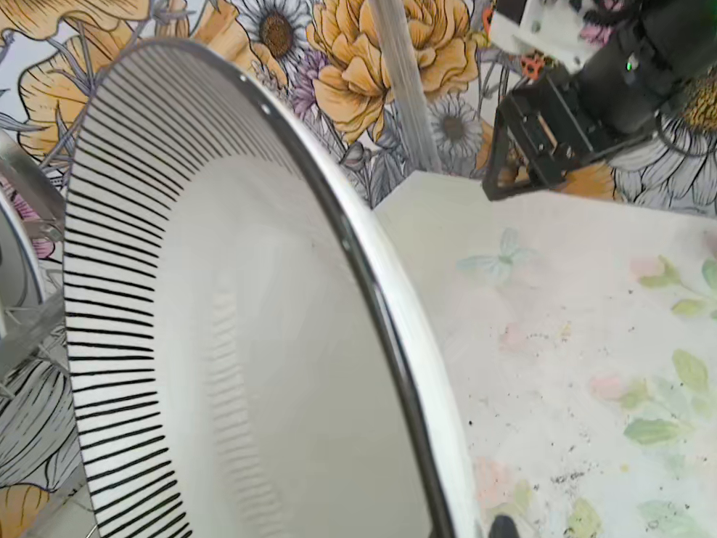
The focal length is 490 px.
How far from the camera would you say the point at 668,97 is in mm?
281

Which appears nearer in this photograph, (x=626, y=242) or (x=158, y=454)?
(x=158, y=454)

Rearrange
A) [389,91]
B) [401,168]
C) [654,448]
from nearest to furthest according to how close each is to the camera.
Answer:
[654,448]
[389,91]
[401,168]

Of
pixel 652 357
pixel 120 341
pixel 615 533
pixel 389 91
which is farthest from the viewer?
pixel 389 91

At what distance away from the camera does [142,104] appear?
15.1cm

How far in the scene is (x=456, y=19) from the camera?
2.528ft

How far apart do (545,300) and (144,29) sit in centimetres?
54.4

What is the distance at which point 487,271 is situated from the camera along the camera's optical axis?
67.5 cm

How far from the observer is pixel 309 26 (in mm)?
758

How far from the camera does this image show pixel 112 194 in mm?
183

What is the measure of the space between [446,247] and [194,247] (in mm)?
588

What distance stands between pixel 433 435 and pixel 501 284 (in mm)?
606

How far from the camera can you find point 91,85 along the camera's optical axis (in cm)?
58.8

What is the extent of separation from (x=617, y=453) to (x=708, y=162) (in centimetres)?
45.1

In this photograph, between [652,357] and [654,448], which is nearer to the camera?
[654,448]

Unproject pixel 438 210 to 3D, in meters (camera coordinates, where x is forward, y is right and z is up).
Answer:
(0.827, 0.140, 0.094)

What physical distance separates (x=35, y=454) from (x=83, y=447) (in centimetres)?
48.1

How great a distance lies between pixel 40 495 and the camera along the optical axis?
63.0 centimetres

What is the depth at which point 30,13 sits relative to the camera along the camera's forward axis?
0.545m

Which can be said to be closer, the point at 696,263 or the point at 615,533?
the point at 615,533

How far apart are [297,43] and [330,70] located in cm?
6.8

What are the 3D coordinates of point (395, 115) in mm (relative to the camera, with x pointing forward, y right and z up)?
(925, 76, 268)

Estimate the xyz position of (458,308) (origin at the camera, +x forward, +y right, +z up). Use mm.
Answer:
(641, 135, -50)
